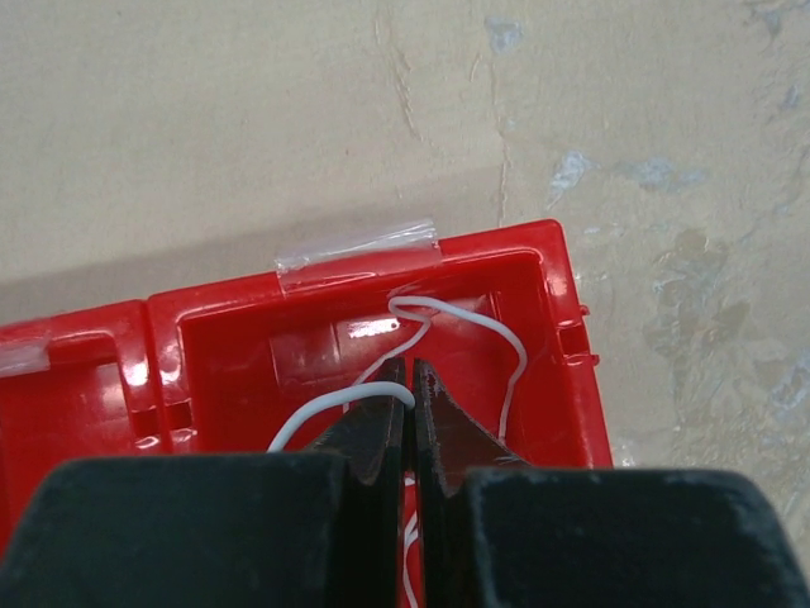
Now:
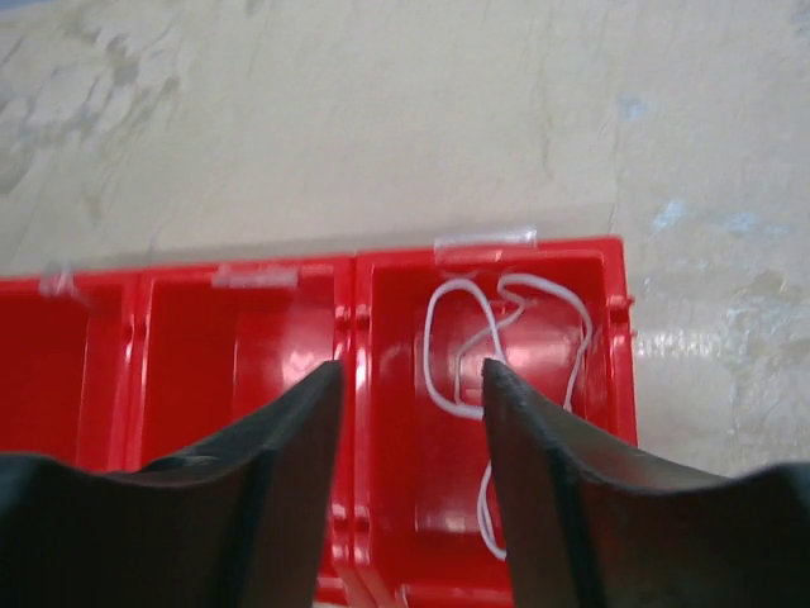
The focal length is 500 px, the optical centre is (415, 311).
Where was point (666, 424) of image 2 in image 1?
hidden
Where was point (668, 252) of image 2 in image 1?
[576, 220]
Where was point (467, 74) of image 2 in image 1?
[278, 0]
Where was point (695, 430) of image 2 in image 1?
[638, 435]
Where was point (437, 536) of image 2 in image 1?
out of view
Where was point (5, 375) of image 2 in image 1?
out of view
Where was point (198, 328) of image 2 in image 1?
out of view
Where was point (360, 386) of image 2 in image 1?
hidden
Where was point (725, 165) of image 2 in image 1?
[625, 101]
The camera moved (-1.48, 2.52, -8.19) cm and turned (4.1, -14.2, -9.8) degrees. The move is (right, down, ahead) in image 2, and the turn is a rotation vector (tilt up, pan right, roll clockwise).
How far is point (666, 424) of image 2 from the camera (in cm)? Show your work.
In image 1: hidden, so can't triangulate
Depth by eye ≈ 26.8 cm
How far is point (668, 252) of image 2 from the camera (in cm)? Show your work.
In image 1: (576, 220)
Lens distortion: small
Corrected for the turn = (576, 220) rotated by (-4.1, 14.2, 9.8) degrees = (737, 291)
Disparity in x = 737 − 668 = 69 px
Pixels from centre = 737 − 415 = 322 px
Depth = (focal length × move right − pixels from centre × move ahead) / disparity = (500 × (-1.48) − 322 × (-8.19)) / 69 = (-740 − (-2637.18)) / 69 = 1897.18 / 69 = 27.5 cm
